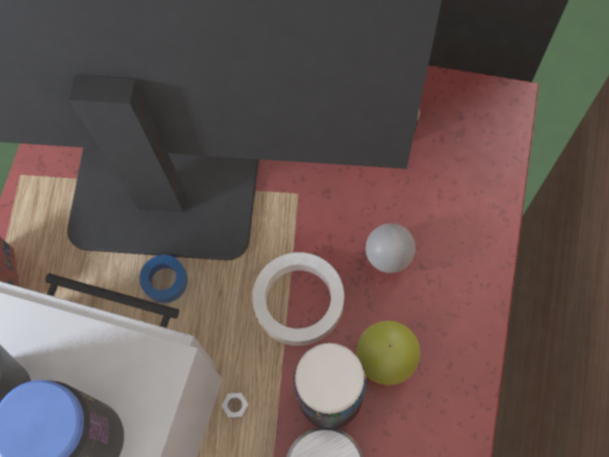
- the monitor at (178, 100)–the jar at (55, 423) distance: 31.8 cm.
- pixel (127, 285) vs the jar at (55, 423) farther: Pixel (127, 285).
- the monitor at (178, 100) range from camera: 76.7 cm.
